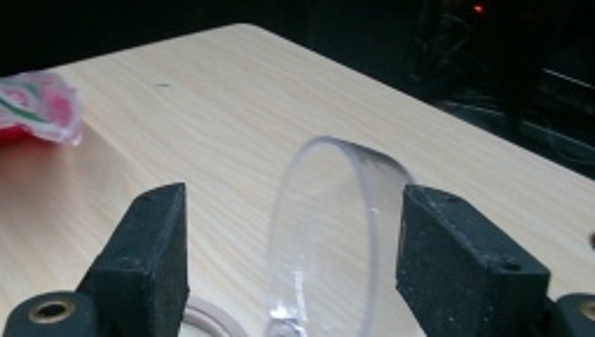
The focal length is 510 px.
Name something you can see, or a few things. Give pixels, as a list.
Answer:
- clear flip lid (333, 263)

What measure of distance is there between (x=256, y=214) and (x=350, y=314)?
23.3cm

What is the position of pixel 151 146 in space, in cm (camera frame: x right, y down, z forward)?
(-13.6, -2.1, 46.2)

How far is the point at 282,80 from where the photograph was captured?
1.990ft

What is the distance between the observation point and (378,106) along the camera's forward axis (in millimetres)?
576

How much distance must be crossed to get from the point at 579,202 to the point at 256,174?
28.3 cm

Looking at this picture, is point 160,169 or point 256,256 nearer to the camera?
point 256,256

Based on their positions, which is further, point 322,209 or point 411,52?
point 411,52

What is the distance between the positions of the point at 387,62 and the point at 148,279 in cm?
169.6

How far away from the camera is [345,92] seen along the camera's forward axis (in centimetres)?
59.7

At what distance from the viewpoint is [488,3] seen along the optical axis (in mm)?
1969

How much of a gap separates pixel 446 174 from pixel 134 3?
113.7 centimetres

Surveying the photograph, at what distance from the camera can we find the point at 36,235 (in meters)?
0.35

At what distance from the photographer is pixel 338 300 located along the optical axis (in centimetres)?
17.9

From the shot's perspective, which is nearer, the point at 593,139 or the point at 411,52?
the point at 411,52

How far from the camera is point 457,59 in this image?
201.2 centimetres

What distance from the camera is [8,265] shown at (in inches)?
12.79

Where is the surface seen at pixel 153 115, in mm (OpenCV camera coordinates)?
(-146, -53, 507)
